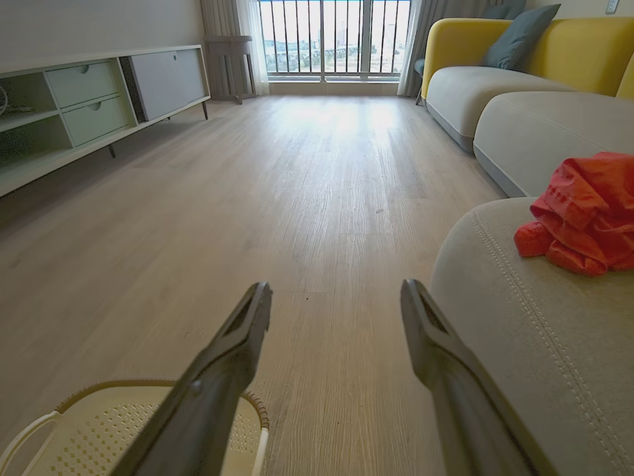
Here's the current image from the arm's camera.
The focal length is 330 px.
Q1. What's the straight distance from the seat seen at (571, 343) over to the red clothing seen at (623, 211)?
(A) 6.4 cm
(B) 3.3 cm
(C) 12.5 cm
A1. C

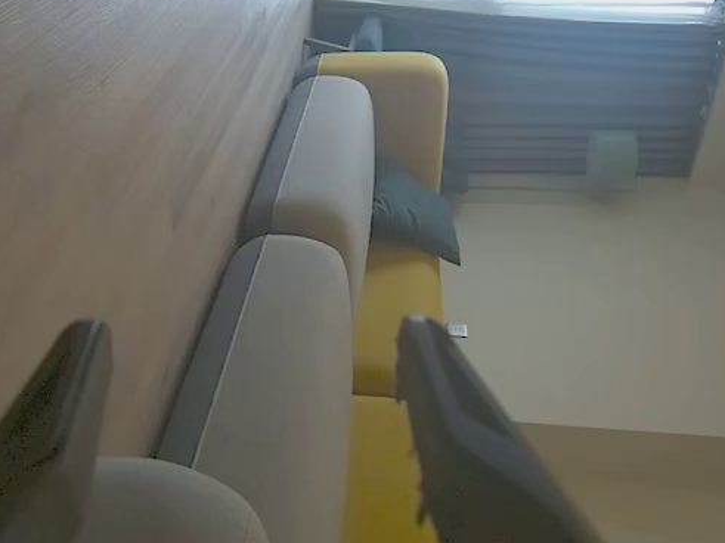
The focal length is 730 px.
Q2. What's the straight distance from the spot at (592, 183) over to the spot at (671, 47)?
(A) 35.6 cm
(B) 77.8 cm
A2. B

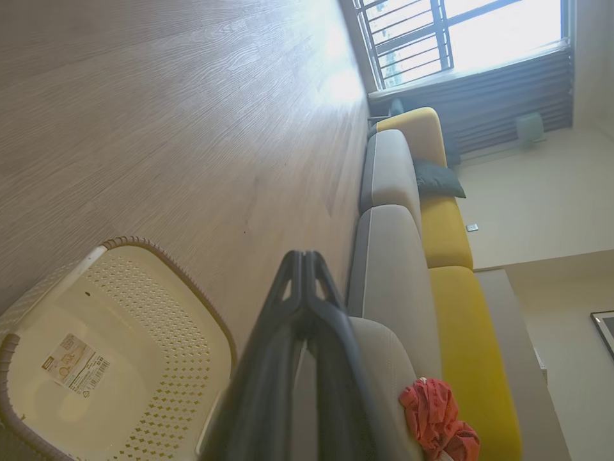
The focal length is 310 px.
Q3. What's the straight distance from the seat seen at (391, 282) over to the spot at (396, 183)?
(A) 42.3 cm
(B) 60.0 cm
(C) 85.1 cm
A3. C

